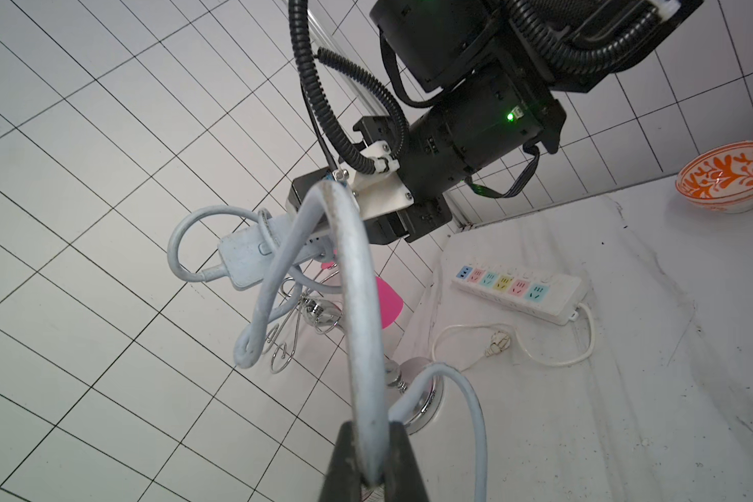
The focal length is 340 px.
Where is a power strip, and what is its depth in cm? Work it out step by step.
Position in the image: (546, 295)
Endpoints: (512, 307), (526, 268)
Apparent span = √((526 − 512)² + (307 − 268)²) = 41 px
Actual span ≈ 7.4 cm
Depth = focal length × actual span / apparent span = 340 × 7.4 / 41 = 61.4 cm
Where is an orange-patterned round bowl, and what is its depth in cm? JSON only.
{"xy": [730, 179], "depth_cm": 50.3}
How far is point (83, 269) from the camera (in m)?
0.52
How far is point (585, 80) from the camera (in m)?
0.20
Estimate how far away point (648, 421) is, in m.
0.40
